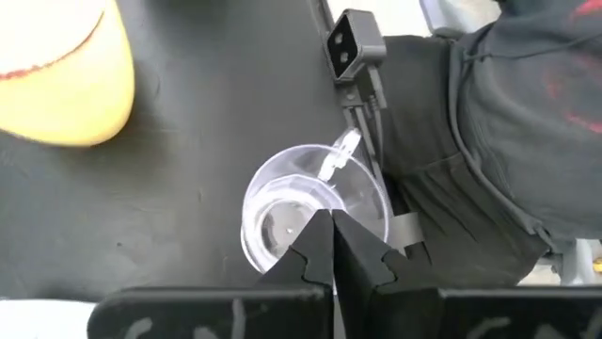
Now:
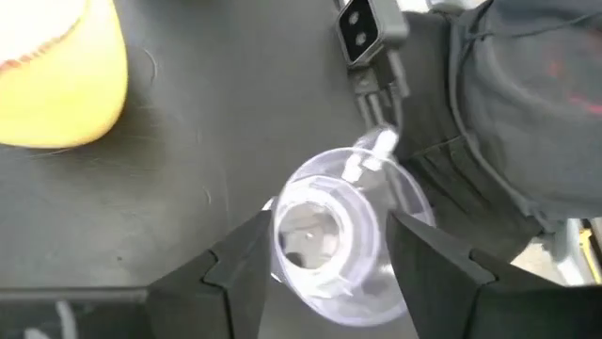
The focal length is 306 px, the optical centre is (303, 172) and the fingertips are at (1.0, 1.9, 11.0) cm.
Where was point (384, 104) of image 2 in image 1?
[366, 116]
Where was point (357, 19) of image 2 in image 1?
[342, 39]
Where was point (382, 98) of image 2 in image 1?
[365, 110]
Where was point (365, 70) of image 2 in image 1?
[351, 85]
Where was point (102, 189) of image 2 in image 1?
[107, 184]
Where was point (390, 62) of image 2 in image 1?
[371, 77]
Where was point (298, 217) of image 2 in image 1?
[280, 214]
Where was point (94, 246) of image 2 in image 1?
[99, 233]
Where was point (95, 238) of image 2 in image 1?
[100, 226]
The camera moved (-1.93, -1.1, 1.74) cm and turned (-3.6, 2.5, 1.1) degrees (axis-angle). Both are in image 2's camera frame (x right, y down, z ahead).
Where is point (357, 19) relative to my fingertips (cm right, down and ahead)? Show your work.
Match in image 1: (342, 39)
Lens distortion: small
Corrected for the turn = (342, 39) rotated by (3.6, -2.5, -1.1) degrees = (327, 16)
Parallax in x = 327 - 357 = -30 px
Pixels from centre = 327 - 303 = 24 px
Depth = (focal length * move right - pixels from centre * move ahead) / parallax = (306 * (-1.93) - 24 * 1.74) / (-30) = (-590.58 - 41.76) / (-30) = -632.34 / (-30) = 21.1 cm
Right of the camera ~ 3.8 cm
Down from the camera ~ -10.7 cm
Offset = (right, down, depth) - fingertips = (3.8, -10.7, 21.1) - (1.0, 1.9, 11.0) = (2.8, -12.6, 10.1) cm
Between the fingers? no
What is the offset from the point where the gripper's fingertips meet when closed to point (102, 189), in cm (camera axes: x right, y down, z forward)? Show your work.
Match in image 1: (107, 184)
Lens distortion: small
Corrected for the turn = (107, 184) rotated by (3.6, -2.5, -1.1) degrees = (88, 169)
Parallax in y = 169 - 189 = -20 px
Pixels from centre = 169 - 172 = -3 px
Depth = (focal length * move down - pixels from centre * move ahead) / parallax = (306 * (-1.1) - (-3) * 1.74) / (-20) = (-336.6 - (-5.22)) / (-20) = -331.38 / (-20) = 16.6 cm
Right of the camera ~ -11.1 cm
Down from the camera ~ 0.9 cm
Offset = (right, down, depth) - fingertips = (-11.1, 0.9, 16.6) - (1.0, 1.9, 11.0) = (-12.1, -1.0, 5.6) cm
Between the fingers? no
